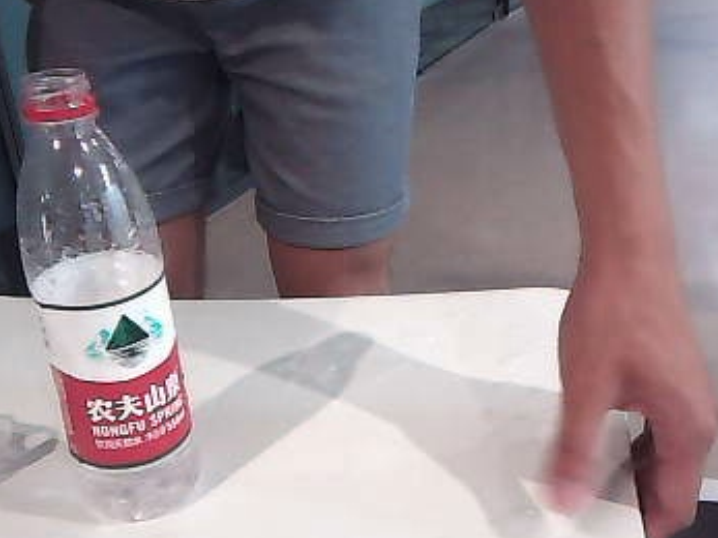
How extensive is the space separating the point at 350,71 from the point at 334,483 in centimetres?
43.1

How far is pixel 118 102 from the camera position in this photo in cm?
85.4

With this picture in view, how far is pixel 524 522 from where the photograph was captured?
46.3 centimetres

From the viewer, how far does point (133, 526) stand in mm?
483

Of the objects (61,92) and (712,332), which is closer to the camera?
(61,92)

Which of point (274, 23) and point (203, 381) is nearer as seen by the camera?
point (203, 381)

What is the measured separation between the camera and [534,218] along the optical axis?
2534 millimetres

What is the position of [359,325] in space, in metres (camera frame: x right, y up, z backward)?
(0.000, -0.040, -0.665)

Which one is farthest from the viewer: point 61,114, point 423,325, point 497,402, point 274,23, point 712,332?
point 712,332

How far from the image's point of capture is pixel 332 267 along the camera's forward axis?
2.959 ft

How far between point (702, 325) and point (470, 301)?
142.8 cm

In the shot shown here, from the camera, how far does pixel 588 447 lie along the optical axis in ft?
1.407

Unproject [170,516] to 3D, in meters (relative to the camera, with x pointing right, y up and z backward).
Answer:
(-0.098, -0.129, -0.488)

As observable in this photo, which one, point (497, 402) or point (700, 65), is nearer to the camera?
point (497, 402)

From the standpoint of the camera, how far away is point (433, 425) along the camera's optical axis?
54.7 cm

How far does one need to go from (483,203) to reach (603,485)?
219.6 cm

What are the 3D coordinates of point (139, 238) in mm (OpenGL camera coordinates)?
(-103, 14, -442)

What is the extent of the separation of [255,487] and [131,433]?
8.0 cm

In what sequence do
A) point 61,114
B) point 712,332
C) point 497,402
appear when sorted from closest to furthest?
1. point 61,114
2. point 497,402
3. point 712,332

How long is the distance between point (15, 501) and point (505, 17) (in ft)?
15.004

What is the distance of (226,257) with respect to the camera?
2.445 meters

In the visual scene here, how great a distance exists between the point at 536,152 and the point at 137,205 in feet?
8.749

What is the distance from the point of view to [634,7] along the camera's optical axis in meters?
0.452
